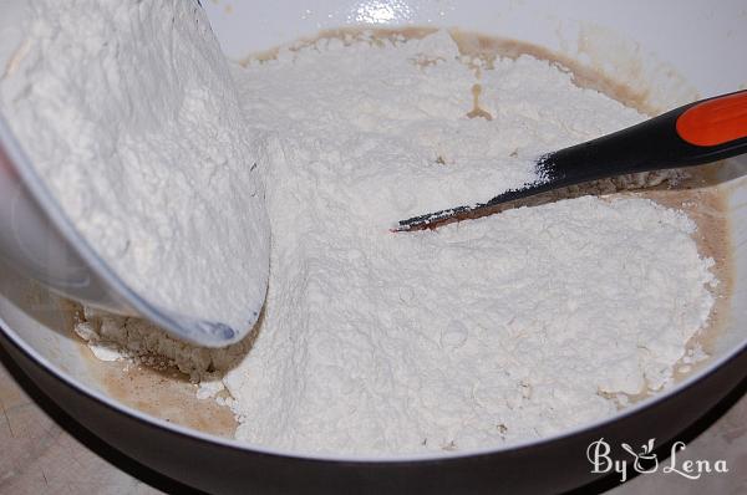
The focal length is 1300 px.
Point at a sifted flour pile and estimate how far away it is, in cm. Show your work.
Location: (442, 286)
Opposite edges: (89, 311), (711, 281)
Span in the image = √((711 − 89)² + (311 − 281)²) = 623 px
Physical span ≈ 22.0 cm
Depth = focal length × physical span ÷ span in the image = 1300 × 22.0 ÷ 623 = 45.9 cm
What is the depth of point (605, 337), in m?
0.44
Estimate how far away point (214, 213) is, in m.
0.42
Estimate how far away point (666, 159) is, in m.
0.45
